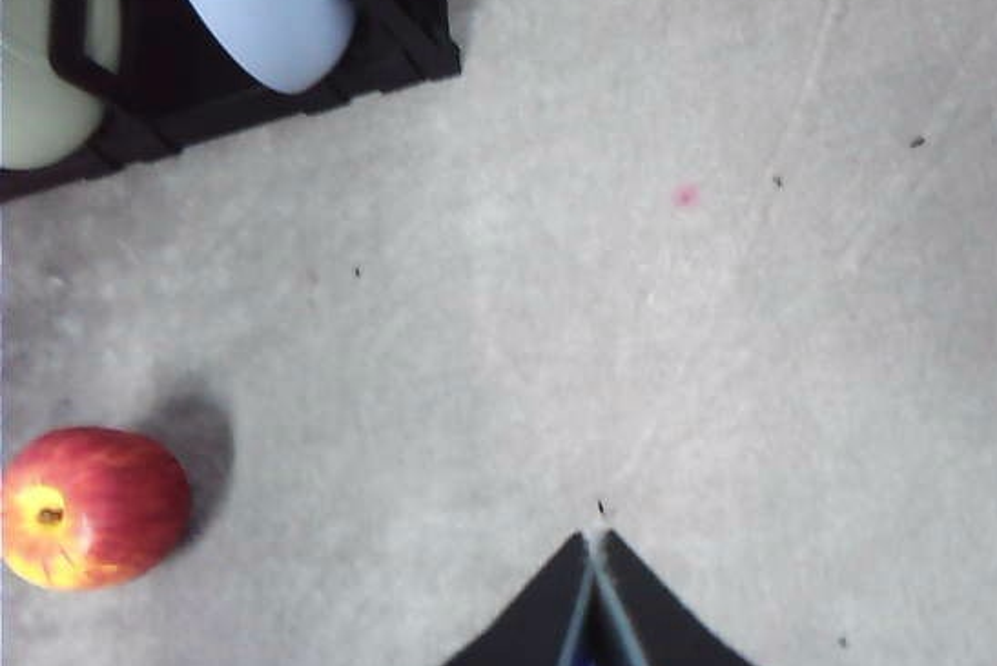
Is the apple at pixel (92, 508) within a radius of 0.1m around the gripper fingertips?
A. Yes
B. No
B.
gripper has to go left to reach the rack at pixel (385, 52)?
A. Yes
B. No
A.
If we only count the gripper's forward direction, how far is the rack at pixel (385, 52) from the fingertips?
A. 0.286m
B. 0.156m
A.
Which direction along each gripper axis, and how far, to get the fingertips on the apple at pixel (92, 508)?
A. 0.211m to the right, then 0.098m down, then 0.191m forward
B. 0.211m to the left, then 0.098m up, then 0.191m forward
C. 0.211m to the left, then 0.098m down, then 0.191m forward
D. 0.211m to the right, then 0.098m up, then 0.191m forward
C.
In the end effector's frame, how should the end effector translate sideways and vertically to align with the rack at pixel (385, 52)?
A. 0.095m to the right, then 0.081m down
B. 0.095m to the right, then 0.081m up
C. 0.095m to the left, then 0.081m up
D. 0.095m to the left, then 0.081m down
C.
